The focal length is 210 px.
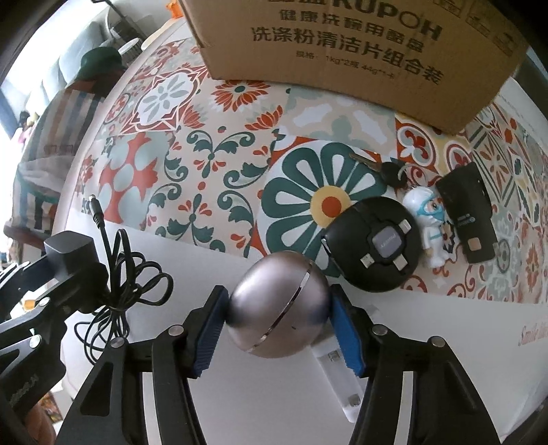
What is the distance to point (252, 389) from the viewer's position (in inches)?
4.65

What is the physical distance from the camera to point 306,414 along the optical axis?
0.111 m

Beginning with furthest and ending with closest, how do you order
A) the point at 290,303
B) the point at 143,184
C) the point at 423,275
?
the point at 143,184
the point at 423,275
the point at 290,303

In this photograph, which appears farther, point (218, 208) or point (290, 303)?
point (218, 208)

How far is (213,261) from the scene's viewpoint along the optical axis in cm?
13.4

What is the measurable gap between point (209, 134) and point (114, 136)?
135 millimetres

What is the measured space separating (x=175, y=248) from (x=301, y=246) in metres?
0.088

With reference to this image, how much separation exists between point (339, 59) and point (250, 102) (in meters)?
0.081

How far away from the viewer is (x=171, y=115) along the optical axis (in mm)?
159

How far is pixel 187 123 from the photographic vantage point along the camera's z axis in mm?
154

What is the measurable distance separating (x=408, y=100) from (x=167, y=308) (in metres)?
0.241

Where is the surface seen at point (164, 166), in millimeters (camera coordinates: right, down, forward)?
(-92, -57, 149)

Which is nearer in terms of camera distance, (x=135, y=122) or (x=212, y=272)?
(x=212, y=272)

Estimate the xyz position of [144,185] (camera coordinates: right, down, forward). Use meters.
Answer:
(-0.112, -0.043, 0.149)

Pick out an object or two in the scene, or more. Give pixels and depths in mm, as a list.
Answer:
- round case (373,243): 99 mm

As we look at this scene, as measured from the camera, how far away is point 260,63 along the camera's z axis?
0.126 m

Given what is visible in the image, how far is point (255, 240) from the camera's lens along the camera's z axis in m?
0.133

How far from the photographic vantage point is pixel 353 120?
13.9cm
